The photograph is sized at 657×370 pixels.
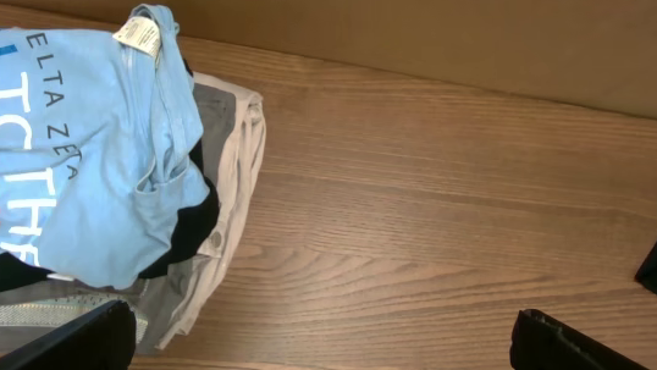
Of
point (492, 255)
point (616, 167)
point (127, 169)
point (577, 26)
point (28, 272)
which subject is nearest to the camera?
point (127, 169)

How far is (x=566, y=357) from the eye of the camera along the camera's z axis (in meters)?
0.076

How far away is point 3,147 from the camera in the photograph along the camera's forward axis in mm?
286

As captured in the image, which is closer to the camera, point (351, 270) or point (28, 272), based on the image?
point (28, 272)

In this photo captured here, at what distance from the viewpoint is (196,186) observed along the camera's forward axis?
337mm

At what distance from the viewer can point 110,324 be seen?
0.280 feet

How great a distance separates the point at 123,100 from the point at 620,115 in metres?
0.683

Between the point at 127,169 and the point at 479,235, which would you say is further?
the point at 479,235

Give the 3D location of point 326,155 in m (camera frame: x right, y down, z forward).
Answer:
(-0.003, -0.036, 0.496)

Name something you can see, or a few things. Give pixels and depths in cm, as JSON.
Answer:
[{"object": "plain brown wall", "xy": [447, 23], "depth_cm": 44.1}, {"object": "grey-beige garment", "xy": [235, 144], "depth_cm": 42.1}, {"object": "light blue T-shirt", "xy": [67, 144], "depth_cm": 29.1}]

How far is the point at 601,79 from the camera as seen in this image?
0.528 m

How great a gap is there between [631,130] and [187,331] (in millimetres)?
683

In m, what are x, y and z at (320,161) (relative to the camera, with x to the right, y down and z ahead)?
(-0.010, -0.029, 0.492)

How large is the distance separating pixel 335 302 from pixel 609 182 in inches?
17.28

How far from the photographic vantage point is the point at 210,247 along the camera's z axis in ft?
1.329

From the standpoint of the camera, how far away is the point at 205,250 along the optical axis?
401 millimetres

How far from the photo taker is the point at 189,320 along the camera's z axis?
0.406 meters

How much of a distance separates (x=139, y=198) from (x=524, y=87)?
51.5cm
